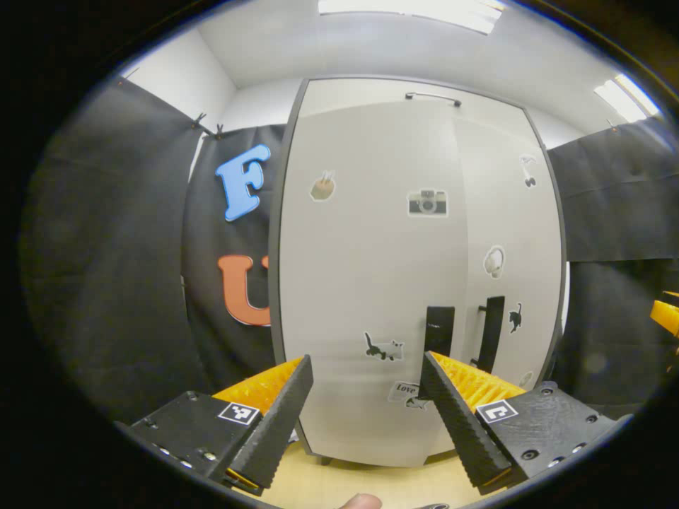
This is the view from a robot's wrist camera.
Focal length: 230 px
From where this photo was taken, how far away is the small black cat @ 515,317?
28.8 cm
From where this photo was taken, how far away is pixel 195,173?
82.6 cm
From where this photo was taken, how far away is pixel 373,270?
30.4 cm
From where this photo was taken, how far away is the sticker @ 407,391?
28.5 cm
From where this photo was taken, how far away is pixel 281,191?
33.3 cm
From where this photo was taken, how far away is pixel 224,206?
87.3 cm
